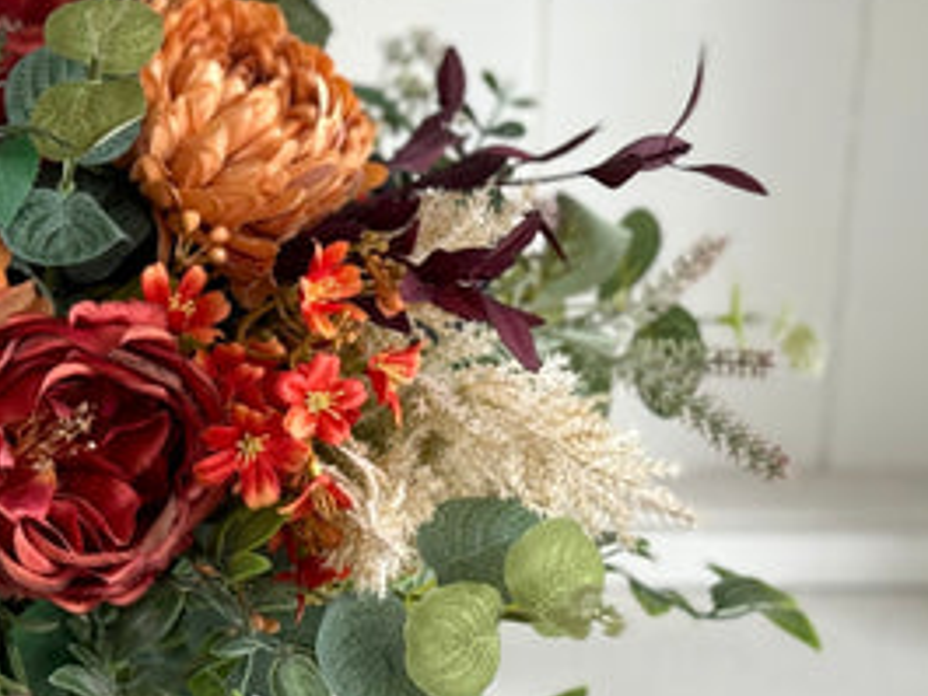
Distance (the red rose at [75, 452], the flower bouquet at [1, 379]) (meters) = 0.028
